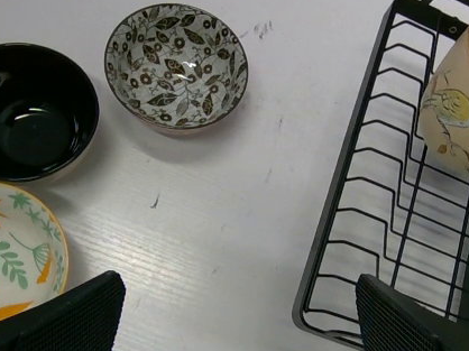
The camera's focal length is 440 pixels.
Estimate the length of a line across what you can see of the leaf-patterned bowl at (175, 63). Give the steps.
Physical size ≈ 11.3 cm
Opposite edges: (126, 16), (225, 115)
Size in the image = √((225 - 126)² + (115 - 16)²) = 140 px
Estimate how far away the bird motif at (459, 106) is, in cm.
29.3
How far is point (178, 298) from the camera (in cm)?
37.1
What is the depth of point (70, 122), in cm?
36.8
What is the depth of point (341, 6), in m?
0.48
